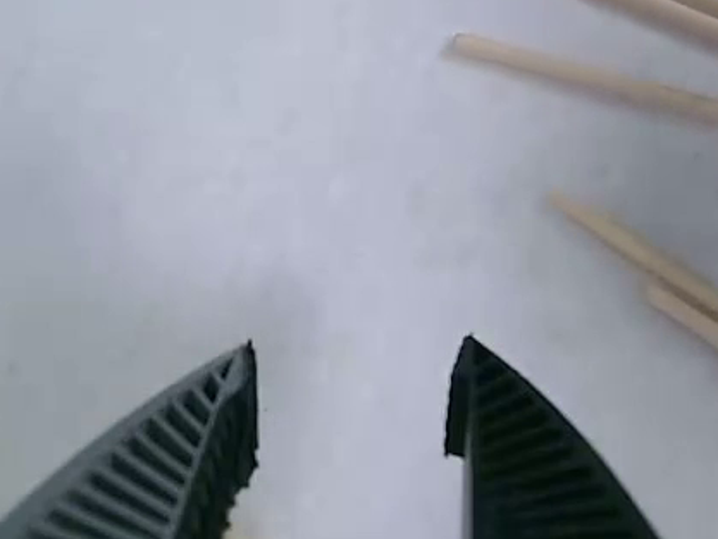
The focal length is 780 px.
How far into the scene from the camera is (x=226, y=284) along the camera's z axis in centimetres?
20.9

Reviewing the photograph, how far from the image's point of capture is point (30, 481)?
19.5 centimetres

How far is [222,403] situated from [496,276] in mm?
110

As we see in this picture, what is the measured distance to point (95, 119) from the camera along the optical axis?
0.232 metres

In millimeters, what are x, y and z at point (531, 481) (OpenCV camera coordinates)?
(21, 26, 102)

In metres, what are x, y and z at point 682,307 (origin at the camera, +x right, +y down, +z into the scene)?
(0.079, 0.009, 0.198)

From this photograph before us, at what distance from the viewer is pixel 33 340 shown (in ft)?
0.682

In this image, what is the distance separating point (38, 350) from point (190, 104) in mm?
84

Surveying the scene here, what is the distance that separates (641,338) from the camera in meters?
0.197

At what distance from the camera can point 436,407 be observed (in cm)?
19.4

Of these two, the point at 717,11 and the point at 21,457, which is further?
the point at 717,11

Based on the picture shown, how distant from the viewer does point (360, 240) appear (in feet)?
0.693

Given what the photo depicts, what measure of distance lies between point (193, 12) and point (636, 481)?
18.4cm

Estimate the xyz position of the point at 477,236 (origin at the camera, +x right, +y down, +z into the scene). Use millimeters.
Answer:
(31, -9, 209)

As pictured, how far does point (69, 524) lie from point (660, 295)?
0.157 metres

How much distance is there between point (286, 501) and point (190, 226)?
79 mm

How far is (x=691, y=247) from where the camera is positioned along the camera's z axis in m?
0.204

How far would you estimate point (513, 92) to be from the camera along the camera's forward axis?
224 millimetres
